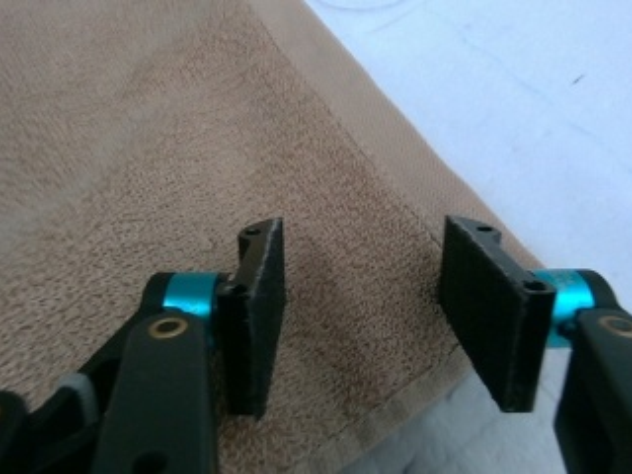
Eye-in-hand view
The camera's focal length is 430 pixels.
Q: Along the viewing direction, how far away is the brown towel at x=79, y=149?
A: About 14.5 centimeters.
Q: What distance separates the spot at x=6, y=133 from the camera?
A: About 15.2 centimeters.
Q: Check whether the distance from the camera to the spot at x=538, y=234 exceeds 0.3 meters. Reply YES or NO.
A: NO.
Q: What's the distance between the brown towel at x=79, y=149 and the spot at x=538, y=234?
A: About 15.2 centimeters.
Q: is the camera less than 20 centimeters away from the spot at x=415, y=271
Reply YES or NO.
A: YES.
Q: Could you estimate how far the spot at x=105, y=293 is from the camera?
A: About 11.2 centimeters.
